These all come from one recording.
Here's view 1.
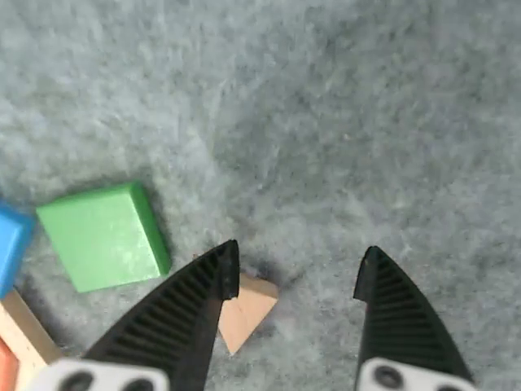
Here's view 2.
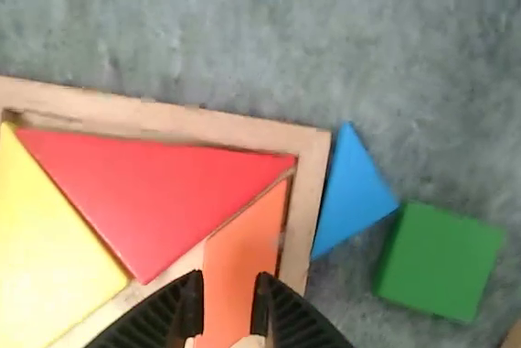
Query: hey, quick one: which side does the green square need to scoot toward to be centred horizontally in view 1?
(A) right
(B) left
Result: A
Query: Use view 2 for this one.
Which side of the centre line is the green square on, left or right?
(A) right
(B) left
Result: A
